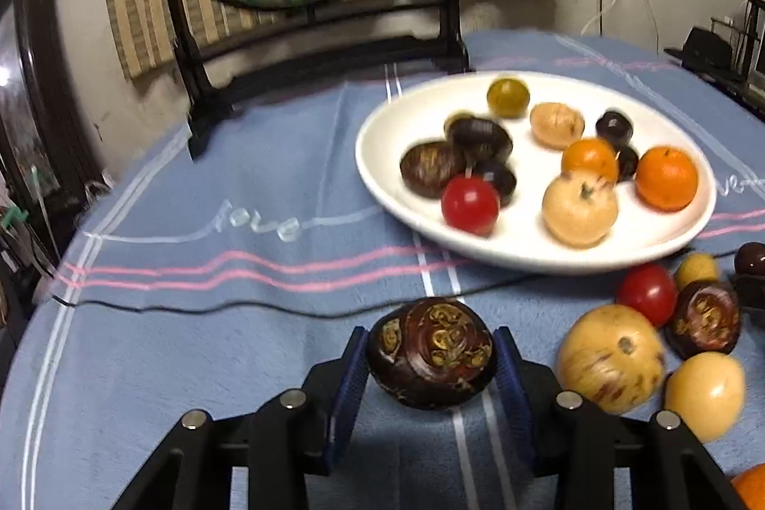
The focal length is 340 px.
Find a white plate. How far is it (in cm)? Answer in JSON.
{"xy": [642, 236], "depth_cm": 17.5}
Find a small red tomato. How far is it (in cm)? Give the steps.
Pixel: (471, 203)
Edge pixels: (442, 195), (498, 213)
Size in the image = sqrt((498 - 442)^2 + (213 - 195)^2) = 59 px
True size: about 3.0 cm
Distance = focal length * true size / size in the image = 340 * 3.0 / 59 = 17.3 cm
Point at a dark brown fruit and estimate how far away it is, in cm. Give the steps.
Pixel: (431, 357)
Edge pixels: (374, 377), (489, 332)
Size in the image = sqrt((489 - 374)^2 + (377 - 332)^2) = 123 px
True size: about 4.1 cm
Distance = focal length * true size / size in the image = 340 * 4.1 / 123 = 11.3 cm
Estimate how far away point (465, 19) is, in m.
0.902
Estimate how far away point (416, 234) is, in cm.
20.0
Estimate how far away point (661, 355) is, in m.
0.105
